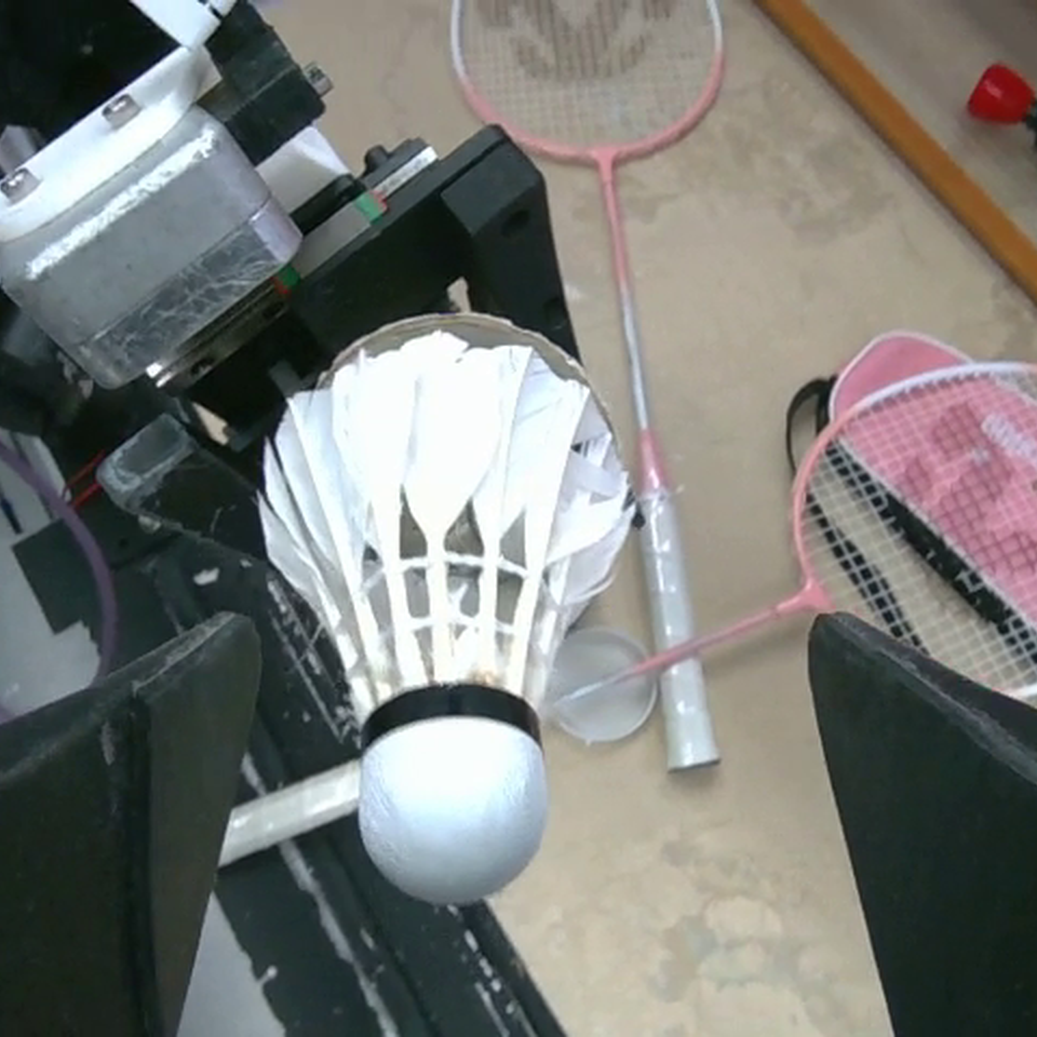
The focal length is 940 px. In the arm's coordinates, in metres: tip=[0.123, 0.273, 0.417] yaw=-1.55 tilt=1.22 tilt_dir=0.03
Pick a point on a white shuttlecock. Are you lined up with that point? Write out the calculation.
White shuttlecock: at (446, 474)
Going straight down, the gripper lands at: (532, 629)
Offset right in the picture ≈ -0.014 m
Offset up in the picture ≈ 0.021 m
Picture right, in the arm's axes = (cos(yaw), sin(yaw)) = (cos(-1.55), sin(-1.55)) = (0.021, -1.000)
Picture up, in the arm's axes = (-sin(yaw), cos(yaw)) = (1.000, 0.021)
Move = offset right · picture right + offset up · picture up = -0.014 · (0.021, -1.000) + 0.021 · (1.000, 0.021) = (0.021, 0.014) m
Target = tip + move = (0.123, 0.273) + (0.021, 0.014) = (0.144, 0.287) m
Distance to move = √(0.021² + 0.014²) = 0.025 m
Lined up (within 0.02 m)? 0.025 ≥ 0.02, so no
